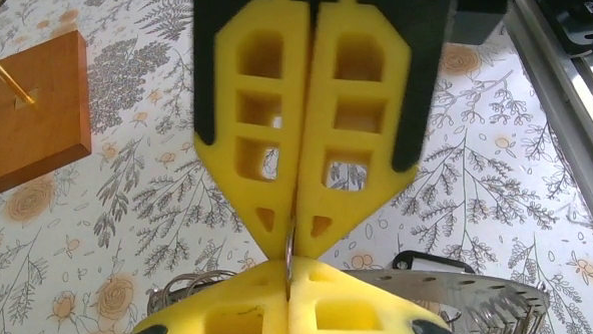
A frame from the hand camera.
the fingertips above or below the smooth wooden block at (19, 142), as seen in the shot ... Below
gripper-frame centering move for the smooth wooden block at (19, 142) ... Left by 26 cm, down by 10 cm
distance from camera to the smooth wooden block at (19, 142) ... 37 cm
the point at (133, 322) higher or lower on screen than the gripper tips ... Lower
